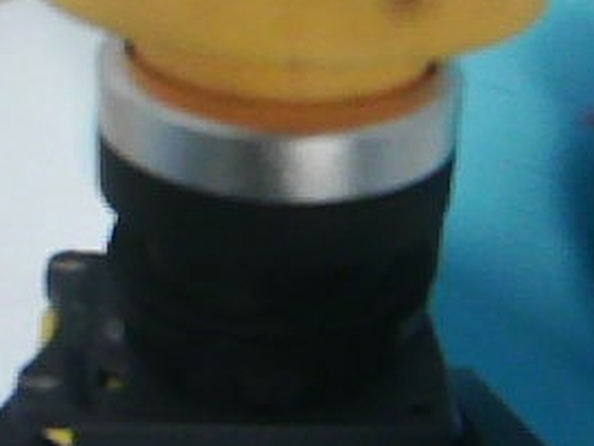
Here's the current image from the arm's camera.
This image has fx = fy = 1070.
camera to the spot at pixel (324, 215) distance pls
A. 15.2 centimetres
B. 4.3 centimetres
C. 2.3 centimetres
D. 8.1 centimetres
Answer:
D. 8.1 centimetres
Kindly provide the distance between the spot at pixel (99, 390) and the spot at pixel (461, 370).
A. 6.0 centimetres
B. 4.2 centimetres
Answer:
B. 4.2 centimetres
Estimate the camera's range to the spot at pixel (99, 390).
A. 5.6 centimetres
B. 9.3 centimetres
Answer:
B. 9.3 centimetres
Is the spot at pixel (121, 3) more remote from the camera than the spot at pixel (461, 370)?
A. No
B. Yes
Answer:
A. No
